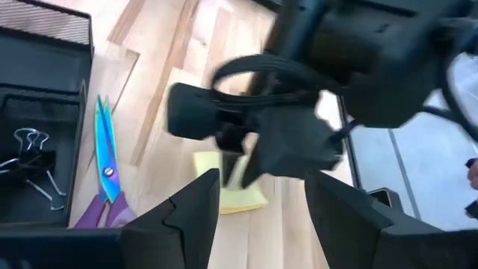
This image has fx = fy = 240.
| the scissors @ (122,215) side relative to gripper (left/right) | left |
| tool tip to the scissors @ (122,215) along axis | 86 mm |
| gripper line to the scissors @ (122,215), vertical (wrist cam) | 87 mm down |
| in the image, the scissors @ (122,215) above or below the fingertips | below |
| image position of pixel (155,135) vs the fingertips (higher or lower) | higher |
